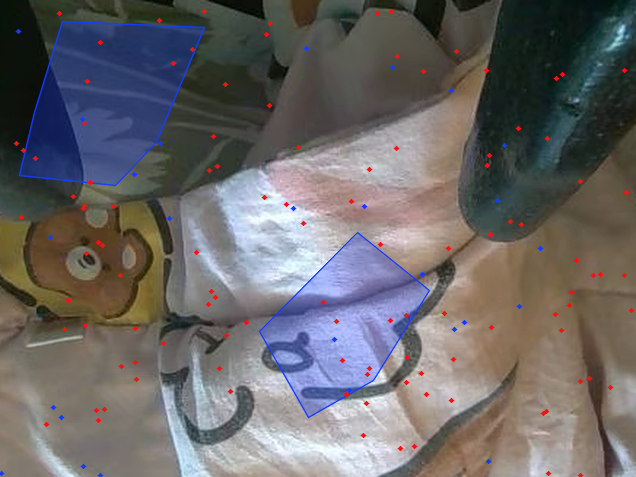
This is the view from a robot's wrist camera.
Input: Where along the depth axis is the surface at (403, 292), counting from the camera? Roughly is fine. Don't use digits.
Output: one hundred fifty-four millimetres
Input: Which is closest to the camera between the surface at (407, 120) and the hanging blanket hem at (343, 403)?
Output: the surface at (407, 120)
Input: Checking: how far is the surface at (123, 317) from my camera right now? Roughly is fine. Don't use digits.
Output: two hundred twenty-one millimetres
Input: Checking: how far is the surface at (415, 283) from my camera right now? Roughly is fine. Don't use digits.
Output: one hundred fifty-four millimetres
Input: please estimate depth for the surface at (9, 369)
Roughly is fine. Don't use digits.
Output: two hundred nine millimetres
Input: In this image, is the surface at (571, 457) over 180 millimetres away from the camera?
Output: yes
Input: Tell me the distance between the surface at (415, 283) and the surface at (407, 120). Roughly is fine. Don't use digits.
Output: forty-two millimetres
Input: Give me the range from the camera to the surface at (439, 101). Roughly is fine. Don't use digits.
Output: one hundred thirty-seven millimetres
